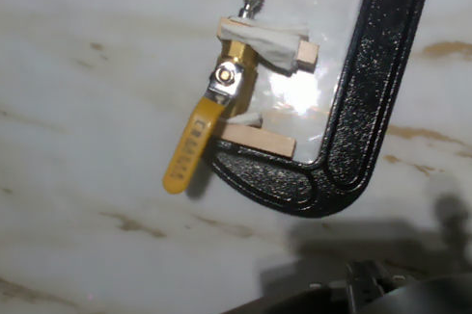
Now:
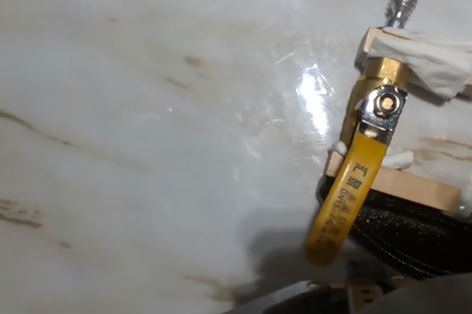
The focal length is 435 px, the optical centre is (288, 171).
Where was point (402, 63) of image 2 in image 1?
[245, 44]
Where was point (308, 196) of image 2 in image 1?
hidden
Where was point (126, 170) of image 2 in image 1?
[50, 132]
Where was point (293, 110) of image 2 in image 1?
[176, 82]
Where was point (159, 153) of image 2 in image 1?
[74, 119]
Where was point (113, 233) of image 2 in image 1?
[43, 181]
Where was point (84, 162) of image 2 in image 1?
[18, 127]
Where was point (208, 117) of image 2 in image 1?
[111, 90]
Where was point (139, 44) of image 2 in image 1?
[55, 35]
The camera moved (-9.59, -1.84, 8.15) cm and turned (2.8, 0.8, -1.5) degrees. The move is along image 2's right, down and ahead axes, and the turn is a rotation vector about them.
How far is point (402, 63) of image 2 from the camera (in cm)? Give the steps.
Match in image 1: (245, 44)
Lens distortion: small
Corrected for the turn = (245, 44) rotated by (-2.8, -0.8, 1.5) degrees = (242, 65)
Disparity in x = 242 − 402 = -160 px
Pixels from centre = 242 − 288 = -46 px
Depth = (focal length × move right − pixels from centre × move ahead) / disparity = (435 × (-9.59) − (-46) × 8.15) / (-160) = (-4171.65 − (-374.9)) / (-160) = -3796.75 / (-160) = 23.7 cm
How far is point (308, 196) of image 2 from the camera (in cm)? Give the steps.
Match in image 1: hidden, so can't triangulate
Depth by eye ≈ 27.0 cm
